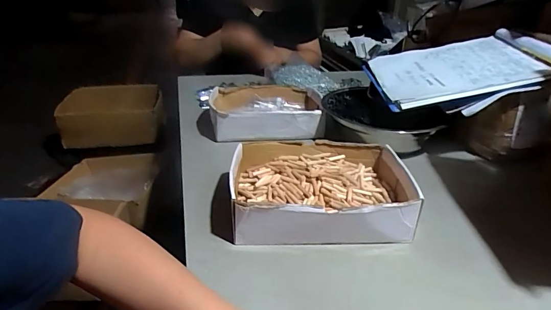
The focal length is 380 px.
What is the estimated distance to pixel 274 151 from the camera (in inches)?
24.13

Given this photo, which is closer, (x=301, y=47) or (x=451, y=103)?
(x=451, y=103)

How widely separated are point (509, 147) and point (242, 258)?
544mm

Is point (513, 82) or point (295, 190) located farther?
point (513, 82)

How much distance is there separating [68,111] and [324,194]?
113.5 cm

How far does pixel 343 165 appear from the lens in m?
0.612

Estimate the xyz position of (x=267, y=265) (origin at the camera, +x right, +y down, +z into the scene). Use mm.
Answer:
(-10, 134, 454)

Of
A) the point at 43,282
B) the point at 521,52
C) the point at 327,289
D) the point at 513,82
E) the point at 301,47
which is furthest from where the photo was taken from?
the point at 301,47

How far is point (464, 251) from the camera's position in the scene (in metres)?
0.490

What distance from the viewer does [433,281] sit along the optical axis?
0.439 metres

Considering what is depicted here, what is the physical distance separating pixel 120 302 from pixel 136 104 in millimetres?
1129

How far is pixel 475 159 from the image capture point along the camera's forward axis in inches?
28.55

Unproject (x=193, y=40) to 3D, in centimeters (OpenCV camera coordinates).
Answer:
(-29.9, -41.7, 137.0)

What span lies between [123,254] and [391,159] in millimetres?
414

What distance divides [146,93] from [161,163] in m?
0.362

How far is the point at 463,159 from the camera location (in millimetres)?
730

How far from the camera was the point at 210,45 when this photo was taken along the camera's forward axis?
4.529ft

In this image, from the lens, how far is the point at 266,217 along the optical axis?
0.458m

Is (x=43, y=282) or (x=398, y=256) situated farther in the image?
(x=398, y=256)

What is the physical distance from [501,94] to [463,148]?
0.136 metres

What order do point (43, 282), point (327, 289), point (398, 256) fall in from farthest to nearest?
point (398, 256)
point (327, 289)
point (43, 282)

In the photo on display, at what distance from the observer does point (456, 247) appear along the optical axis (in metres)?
0.493

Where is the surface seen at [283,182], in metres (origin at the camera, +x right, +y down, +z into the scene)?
(0.013, 0.041, 0.558)
